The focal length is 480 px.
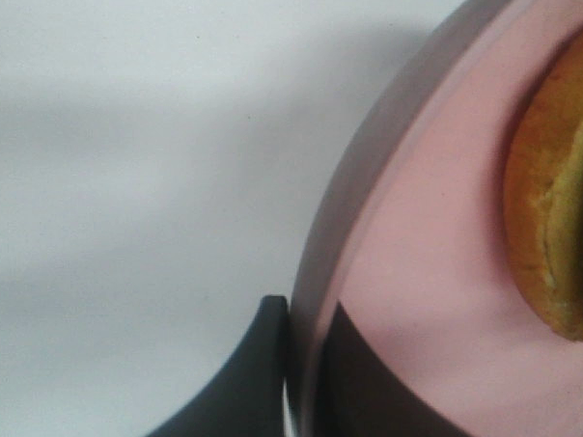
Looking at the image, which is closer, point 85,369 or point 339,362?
point 339,362

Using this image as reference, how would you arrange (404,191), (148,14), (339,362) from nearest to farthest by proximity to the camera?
1. (339,362)
2. (404,191)
3. (148,14)

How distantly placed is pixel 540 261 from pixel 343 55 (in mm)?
152

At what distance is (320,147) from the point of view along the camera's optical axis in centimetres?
25.1

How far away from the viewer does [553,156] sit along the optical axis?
11.3 centimetres

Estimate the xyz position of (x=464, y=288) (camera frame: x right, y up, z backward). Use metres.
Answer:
(0.046, -0.019, -0.129)

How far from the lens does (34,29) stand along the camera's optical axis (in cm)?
17.7

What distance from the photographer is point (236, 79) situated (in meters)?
0.22

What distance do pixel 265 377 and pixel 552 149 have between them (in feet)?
0.28

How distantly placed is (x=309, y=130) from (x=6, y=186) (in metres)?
0.14

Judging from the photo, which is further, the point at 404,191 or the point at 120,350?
the point at 120,350

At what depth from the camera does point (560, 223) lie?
4.57 inches

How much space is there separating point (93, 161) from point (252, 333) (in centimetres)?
14.1

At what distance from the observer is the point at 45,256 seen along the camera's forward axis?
0.689 feet

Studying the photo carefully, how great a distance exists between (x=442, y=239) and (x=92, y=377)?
195mm

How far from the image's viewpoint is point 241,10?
0.21 metres

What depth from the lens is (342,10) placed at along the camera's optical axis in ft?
0.75

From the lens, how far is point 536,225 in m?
0.12

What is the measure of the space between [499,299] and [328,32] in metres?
0.15

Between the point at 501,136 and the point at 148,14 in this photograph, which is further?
the point at 148,14

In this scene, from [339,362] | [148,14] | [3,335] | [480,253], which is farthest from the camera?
[3,335]

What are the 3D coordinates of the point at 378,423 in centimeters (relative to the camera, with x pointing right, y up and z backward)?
(1.2, -2.8, -6.8)

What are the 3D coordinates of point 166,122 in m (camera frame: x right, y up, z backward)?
(-0.055, 0.042, -0.211)
